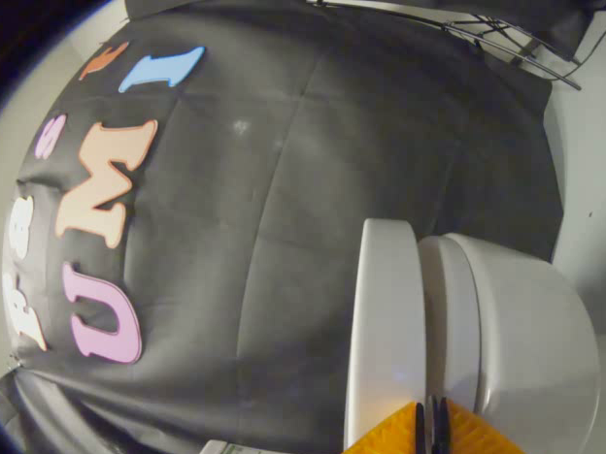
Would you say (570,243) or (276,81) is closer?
(570,243)

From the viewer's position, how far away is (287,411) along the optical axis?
73.0cm

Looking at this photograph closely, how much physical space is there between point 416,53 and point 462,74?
0.494ft

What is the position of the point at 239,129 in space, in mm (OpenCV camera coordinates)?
(-185, -289, 793)

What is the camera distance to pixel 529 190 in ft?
2.133

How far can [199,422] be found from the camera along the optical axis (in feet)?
2.488

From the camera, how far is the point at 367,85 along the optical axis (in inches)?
28.59

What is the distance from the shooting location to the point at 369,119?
714mm

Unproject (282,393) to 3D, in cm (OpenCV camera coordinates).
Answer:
(-9.0, 48.0, 73.5)

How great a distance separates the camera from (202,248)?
0.791m

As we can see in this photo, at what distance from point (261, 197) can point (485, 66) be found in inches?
31.43

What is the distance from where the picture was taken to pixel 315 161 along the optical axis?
73.5 cm

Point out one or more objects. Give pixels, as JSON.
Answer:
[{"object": "toilet lid", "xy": [384, 329]}]

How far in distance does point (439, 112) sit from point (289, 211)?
1.486ft

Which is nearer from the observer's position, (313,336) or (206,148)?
(313,336)

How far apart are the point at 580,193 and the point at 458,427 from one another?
82.6 cm

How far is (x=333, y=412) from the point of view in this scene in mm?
706
